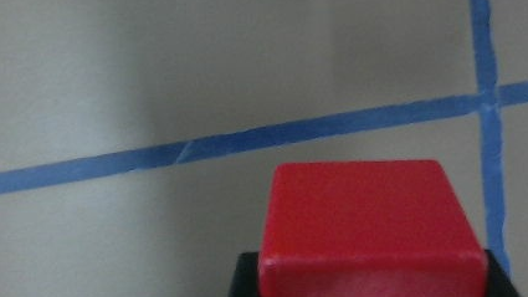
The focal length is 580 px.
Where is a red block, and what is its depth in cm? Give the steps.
Position in the image: (374, 260)
Edges: (260, 265), (486, 265)
Size in pixels = 486 - 260 = 226 px
True size ~ 5.3 cm
Depth = focal length * true size / size in pixels = 580 * 5.3 / 226 = 13.6 cm
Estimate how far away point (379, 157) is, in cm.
26.3
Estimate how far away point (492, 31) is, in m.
0.26
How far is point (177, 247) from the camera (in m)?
0.27
